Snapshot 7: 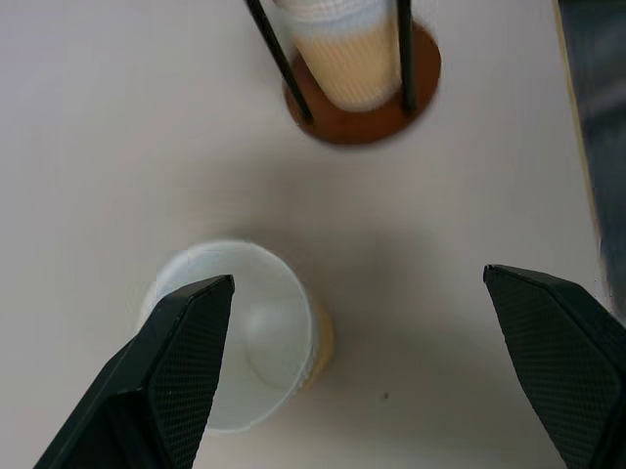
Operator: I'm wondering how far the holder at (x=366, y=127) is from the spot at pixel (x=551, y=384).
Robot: approximately 19.4cm
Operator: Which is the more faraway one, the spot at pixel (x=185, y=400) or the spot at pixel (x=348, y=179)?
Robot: the spot at pixel (x=348, y=179)
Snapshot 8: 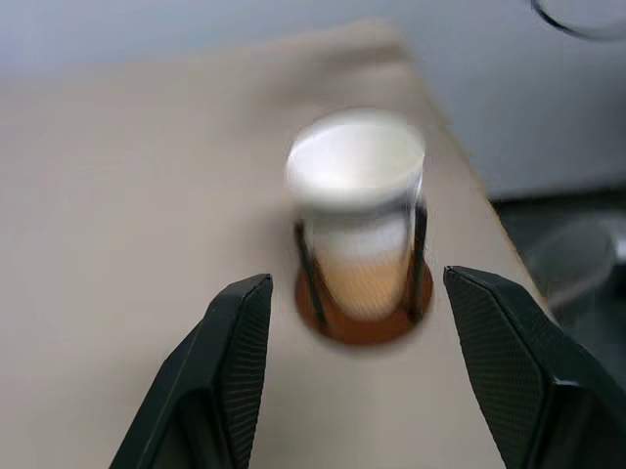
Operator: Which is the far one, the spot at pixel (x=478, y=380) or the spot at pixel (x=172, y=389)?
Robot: the spot at pixel (x=478, y=380)
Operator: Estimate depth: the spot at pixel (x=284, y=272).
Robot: approximately 29.7cm
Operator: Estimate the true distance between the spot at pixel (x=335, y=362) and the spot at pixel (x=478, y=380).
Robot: approximately 16.9cm
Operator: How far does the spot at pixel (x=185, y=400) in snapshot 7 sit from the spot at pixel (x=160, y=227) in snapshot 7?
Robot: approximately 21.3cm
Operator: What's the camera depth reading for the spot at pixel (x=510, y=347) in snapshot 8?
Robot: approximately 6.8cm
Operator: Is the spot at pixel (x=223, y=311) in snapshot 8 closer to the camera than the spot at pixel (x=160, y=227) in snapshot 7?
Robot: yes
